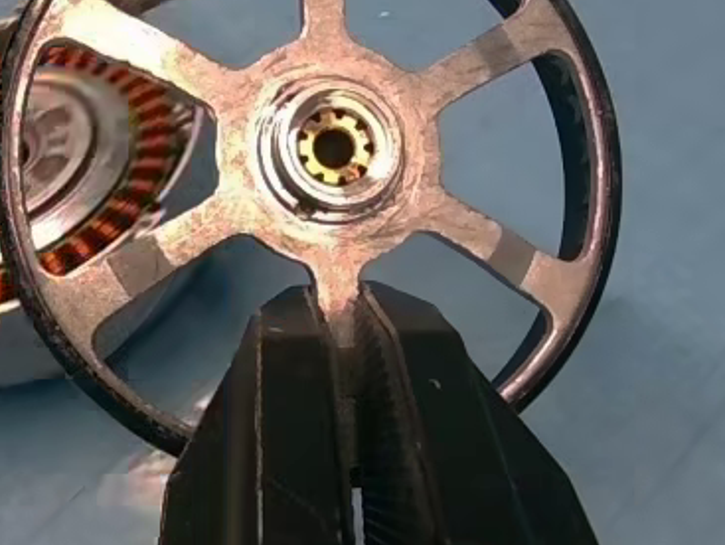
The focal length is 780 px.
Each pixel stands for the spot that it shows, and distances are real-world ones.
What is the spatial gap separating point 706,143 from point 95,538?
0.508 ft

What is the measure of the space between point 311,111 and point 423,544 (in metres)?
0.06

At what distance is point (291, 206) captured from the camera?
0.10m

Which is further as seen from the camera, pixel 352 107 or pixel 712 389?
pixel 712 389

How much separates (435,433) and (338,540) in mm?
15

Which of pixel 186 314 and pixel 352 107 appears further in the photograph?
pixel 186 314

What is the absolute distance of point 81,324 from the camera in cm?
9.4

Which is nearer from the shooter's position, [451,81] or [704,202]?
[451,81]

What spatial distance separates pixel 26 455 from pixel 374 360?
98 millimetres

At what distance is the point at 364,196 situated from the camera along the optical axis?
0.10m

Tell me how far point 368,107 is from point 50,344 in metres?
0.05

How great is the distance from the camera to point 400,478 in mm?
73

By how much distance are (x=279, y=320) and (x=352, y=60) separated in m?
0.04

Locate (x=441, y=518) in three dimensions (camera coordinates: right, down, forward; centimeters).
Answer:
(0.6, 2.0, 6.6)

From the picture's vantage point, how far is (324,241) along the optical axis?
102 mm

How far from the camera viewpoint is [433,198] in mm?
106

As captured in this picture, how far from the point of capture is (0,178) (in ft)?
0.31

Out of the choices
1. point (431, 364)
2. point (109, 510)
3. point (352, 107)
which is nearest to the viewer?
point (431, 364)

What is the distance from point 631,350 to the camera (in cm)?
15.9

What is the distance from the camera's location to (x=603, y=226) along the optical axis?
11.0 centimetres

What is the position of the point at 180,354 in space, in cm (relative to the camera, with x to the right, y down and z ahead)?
(-3.8, 1.7, 16.3)

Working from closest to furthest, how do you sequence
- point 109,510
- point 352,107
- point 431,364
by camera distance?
point 431,364, point 352,107, point 109,510

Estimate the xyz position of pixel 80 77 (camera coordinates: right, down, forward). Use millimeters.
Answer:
(-65, -45, 171)
